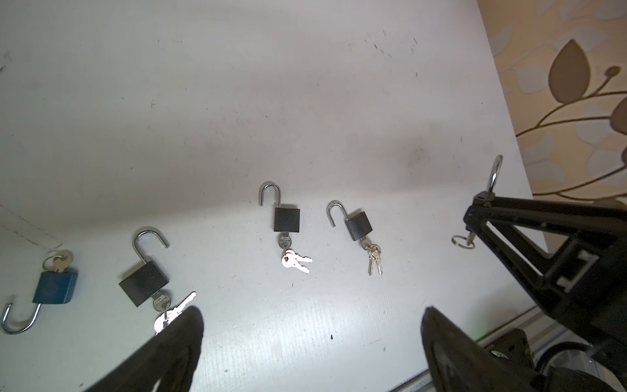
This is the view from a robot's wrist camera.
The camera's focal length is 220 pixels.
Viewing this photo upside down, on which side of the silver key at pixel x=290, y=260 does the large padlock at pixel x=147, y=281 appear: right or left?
right
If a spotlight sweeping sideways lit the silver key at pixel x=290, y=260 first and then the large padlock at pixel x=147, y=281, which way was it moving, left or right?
left
